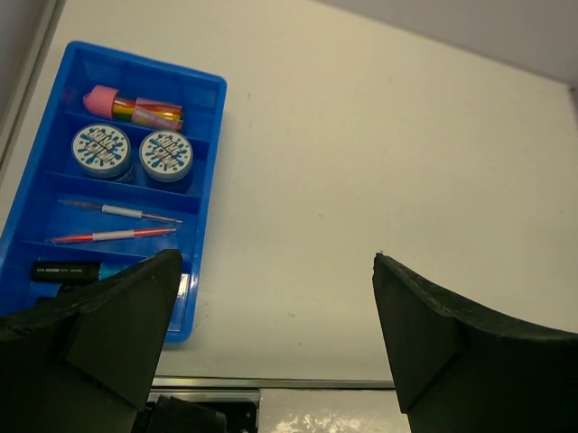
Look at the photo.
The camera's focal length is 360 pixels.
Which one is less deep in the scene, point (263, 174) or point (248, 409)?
point (248, 409)
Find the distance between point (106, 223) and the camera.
45.8 centimeters
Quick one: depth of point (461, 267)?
61.4 centimeters
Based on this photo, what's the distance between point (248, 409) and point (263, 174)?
32.8 centimeters
